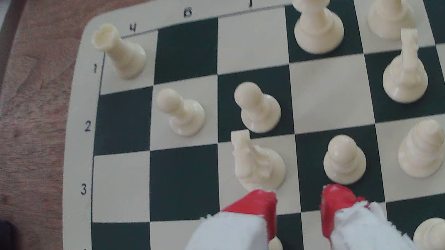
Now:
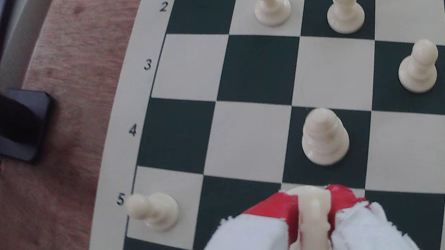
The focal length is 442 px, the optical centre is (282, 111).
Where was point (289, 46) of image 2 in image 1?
[208, 155]
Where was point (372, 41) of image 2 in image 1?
[292, 136]
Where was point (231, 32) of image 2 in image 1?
[152, 147]
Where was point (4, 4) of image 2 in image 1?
out of view
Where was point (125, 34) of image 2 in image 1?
[60, 158]
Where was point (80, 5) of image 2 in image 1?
[17, 128]
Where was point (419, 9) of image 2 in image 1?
[340, 87]
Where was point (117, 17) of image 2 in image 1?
[50, 140]
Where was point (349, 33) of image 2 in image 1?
[266, 131]
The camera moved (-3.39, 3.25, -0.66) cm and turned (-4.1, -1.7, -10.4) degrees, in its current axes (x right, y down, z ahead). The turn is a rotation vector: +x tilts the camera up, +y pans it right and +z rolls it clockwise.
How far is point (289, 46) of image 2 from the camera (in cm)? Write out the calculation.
Match in image 1: (208, 155)
Lens distortion: small
With the camera's turn undone = (208, 155) rotated by (4.1, 1.7, 10.4) degrees = (218, 111)
Parallax in x = 218 - 289 = -71 px
Pixels from centre = 218 - 282 = -64 px
Depth = (focal length * move right - pixels from centre * move ahead) / parallax = (442 * (-3.39) - (-64) * (-0.66)) / (-71) = (-1498.38 - 42.24) / (-71) = -1540.62 / (-71) = 21.7 cm
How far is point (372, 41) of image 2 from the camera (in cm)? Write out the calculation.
Match in image 1: (292, 136)
Lens distortion: small
With the camera's turn undone = (292, 136) rotated by (4.1, 1.7, 10.4) degrees = (303, 107)
Parallax in x = 303 - 372 = -69 px
Pixels from centre = 303 - 282 = 21 px
Depth = (focal length * move right - pixels from centre * move ahead) / parallax = (442 * (-3.39) - 21 * (-0.66)) / (-69) = (-1498.38 - (-13.86)) / (-69) = -1484.52 / (-69) = 21.5 cm
